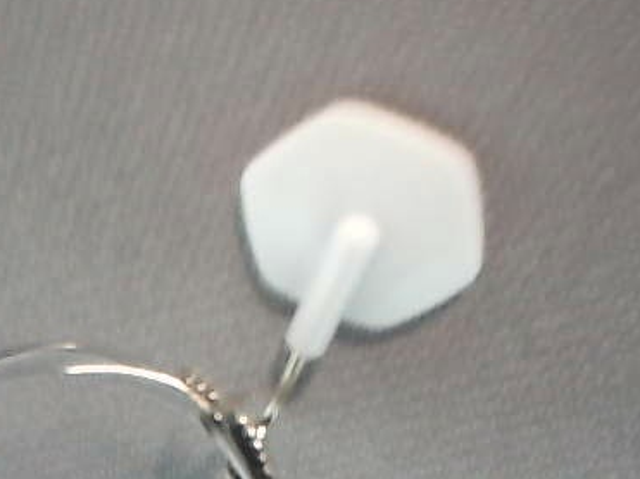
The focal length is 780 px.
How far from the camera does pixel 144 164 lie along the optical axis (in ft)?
0.33

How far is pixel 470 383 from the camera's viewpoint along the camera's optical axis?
0.11 m

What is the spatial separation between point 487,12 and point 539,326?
0.04m

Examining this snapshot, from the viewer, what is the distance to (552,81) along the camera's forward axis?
86mm

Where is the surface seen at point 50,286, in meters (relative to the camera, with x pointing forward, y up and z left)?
(0.111, -0.007, 0.037)

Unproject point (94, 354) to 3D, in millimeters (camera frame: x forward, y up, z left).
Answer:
(116, -17, 33)

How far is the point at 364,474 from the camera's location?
4.64 inches

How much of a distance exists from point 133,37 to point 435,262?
0.04 meters

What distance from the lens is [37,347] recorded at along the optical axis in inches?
4.60

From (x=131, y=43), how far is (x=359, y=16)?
1.08 inches

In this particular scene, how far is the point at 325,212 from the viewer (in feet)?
0.31

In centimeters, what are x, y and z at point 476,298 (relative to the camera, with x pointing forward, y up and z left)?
(10.1, -0.8, -2.0)

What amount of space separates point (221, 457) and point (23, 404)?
31 mm

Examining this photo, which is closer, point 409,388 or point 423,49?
point 423,49

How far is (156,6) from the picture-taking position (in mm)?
90

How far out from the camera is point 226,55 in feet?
0.30

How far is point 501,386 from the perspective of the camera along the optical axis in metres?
0.11

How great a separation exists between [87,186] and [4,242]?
0.02 metres

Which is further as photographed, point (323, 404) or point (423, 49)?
point (323, 404)

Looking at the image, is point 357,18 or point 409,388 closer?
point 357,18
